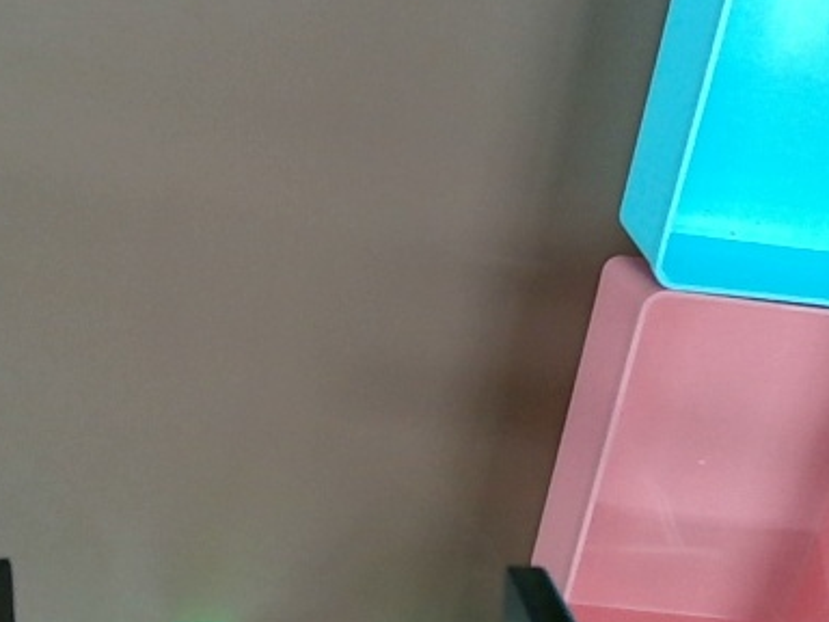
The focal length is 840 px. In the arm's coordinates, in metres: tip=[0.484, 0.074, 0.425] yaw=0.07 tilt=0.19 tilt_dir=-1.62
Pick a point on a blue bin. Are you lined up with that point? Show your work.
Blue bin: at (683, 83)
Spot straight below the gripper: (312, 175)
Offset right in the picture ≈ 0.221 m
Offset up in the picture ≈ 0.066 m
Picture right, in the arm's axes = (cos(yaw), sin(yaw)) = (cos(0.07), sin(0.07)) = (0.998, 0.070)
Picture up, in the arm's axes = (-sin(yaw), cos(yaw)) = (-0.070, 0.998)
Move = offset right · picture right + offset up · picture up = 0.221 · (0.998, 0.070) + 0.066 · (-0.070, 0.998) = (0.216, 0.081) m
Goal = tip + move = (0.484, 0.074) + (0.216, 0.081) = (0.700, 0.155) m
Length of the move = √(0.216² + 0.081²) = 0.231 m
Lined up (within 0.02 m)? 0.231 ≥ 0.02, so no
